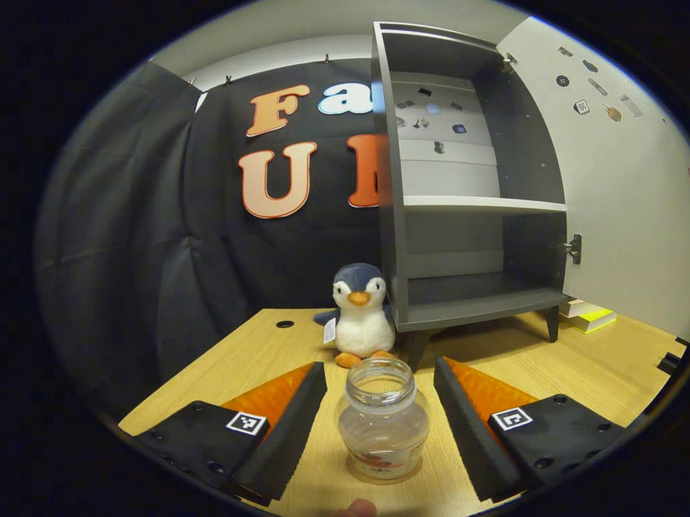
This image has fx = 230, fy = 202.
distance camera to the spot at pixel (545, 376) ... 23.6 cm.
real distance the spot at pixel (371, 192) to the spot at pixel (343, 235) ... 20.1 cm.
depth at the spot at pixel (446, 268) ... 58.2 cm.
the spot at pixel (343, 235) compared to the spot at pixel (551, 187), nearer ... The spot at pixel (551, 187).
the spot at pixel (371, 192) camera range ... 76.5 cm.
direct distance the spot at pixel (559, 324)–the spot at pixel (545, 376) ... 25.9 cm.
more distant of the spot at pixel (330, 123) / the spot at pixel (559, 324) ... The spot at pixel (330, 123).
